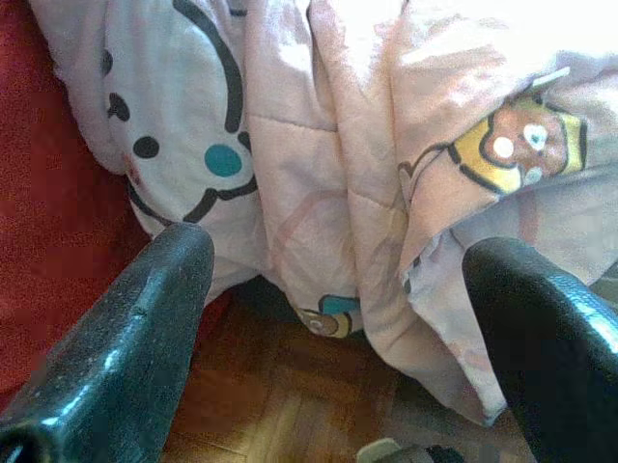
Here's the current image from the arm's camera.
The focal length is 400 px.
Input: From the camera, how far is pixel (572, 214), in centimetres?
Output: around 23.1 centimetres
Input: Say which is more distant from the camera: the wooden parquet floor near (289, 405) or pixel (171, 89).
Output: the wooden parquet floor near (289, 405)
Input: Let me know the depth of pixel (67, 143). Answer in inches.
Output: around 13.4 inches
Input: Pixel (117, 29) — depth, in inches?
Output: around 10.6 inches
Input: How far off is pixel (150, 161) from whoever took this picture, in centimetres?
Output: around 31.4 centimetres
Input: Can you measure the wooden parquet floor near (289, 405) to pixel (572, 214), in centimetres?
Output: around 46.0 centimetres
